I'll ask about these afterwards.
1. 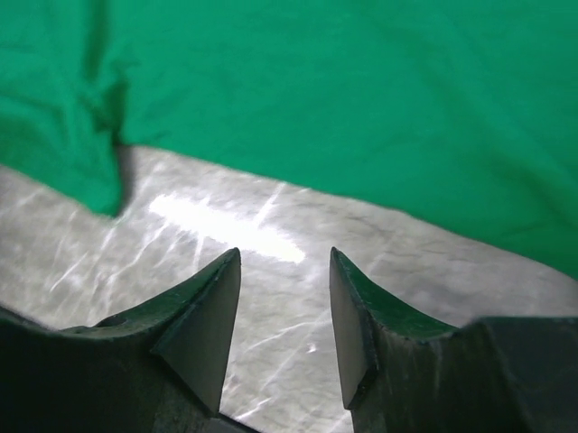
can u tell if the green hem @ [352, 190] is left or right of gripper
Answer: right
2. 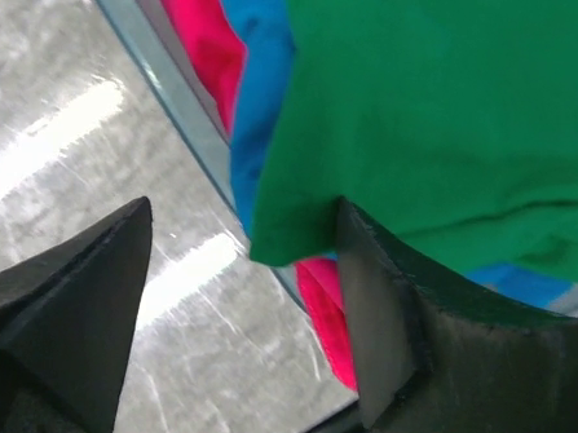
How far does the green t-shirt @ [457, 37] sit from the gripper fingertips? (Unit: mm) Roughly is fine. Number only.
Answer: 83
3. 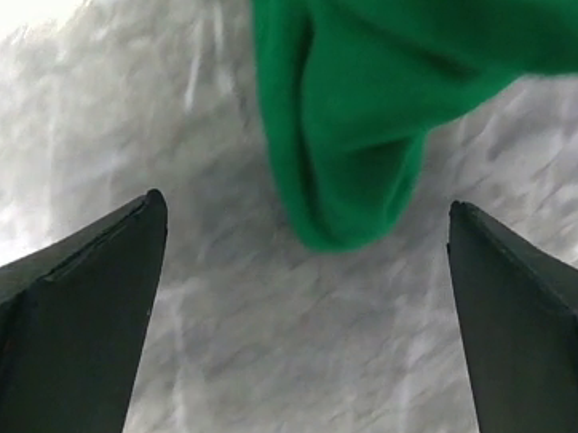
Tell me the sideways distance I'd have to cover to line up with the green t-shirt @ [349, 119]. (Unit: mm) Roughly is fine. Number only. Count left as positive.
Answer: -10
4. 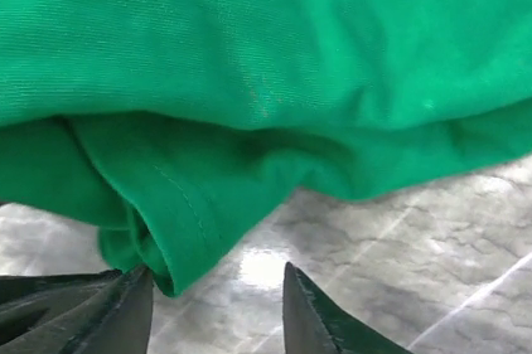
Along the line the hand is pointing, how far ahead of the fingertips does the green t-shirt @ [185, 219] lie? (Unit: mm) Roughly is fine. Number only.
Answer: 11
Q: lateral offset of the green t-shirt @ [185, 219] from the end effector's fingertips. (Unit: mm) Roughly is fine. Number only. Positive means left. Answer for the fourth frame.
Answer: 9
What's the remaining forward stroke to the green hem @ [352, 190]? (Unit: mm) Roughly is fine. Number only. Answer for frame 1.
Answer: 67
